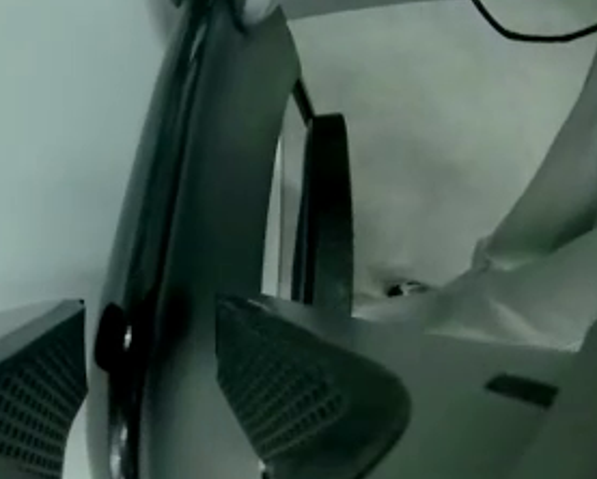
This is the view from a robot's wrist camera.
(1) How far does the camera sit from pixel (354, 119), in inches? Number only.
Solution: 47.2
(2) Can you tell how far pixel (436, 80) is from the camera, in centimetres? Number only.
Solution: 122.2
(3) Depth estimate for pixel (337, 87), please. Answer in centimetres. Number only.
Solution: 124.3
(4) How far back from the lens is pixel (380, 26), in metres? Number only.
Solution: 1.317
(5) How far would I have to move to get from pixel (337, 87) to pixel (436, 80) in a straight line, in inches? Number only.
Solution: 15.0
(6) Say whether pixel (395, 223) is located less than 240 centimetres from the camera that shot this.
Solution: Yep.
